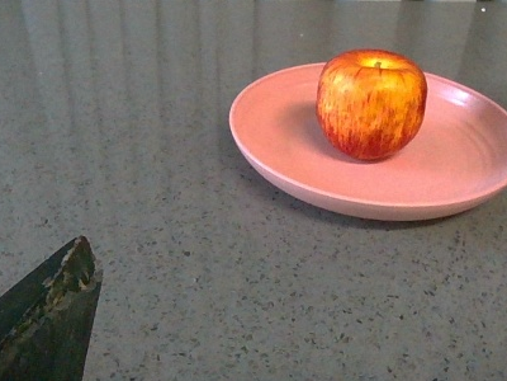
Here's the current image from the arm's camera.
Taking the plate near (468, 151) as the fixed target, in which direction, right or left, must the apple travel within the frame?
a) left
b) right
b
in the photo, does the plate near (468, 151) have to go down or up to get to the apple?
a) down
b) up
b
